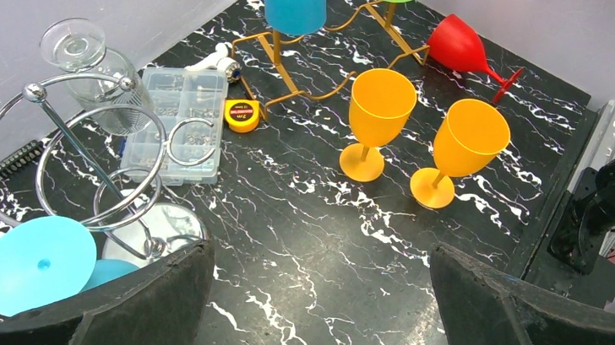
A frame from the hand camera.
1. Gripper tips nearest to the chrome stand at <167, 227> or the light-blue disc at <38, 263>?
the light-blue disc
